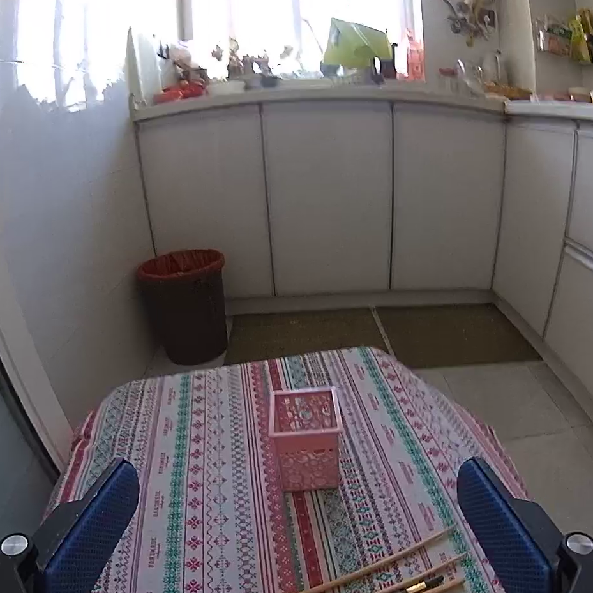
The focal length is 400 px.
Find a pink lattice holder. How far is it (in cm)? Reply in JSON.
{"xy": [305, 444], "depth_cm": 41.2}
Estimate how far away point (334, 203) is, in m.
1.184
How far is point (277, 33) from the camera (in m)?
1.322
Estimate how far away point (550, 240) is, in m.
0.928
